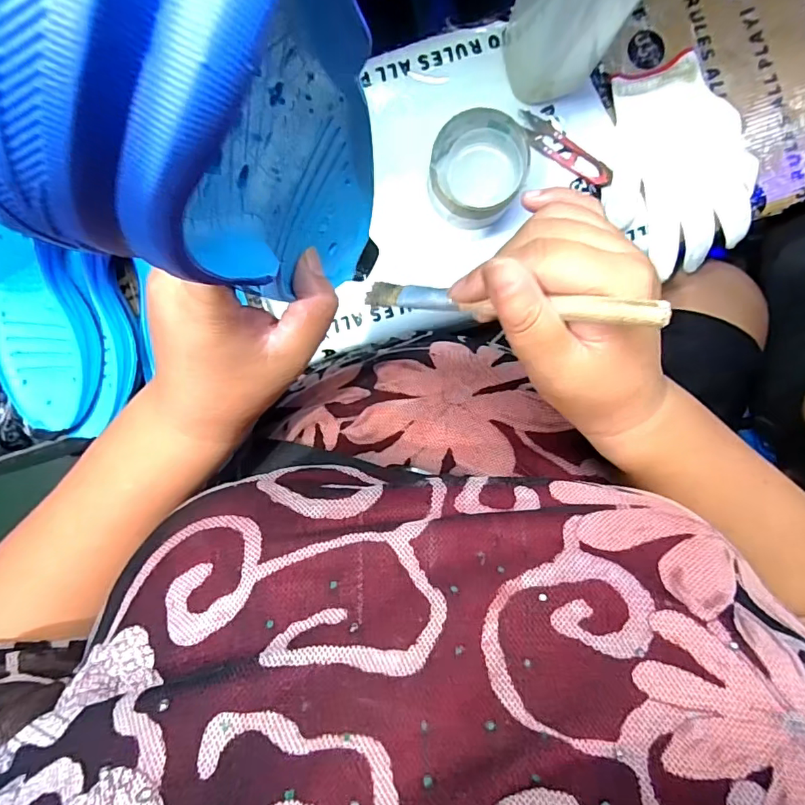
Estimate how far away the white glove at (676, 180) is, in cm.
45.1
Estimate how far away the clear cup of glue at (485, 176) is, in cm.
42.9
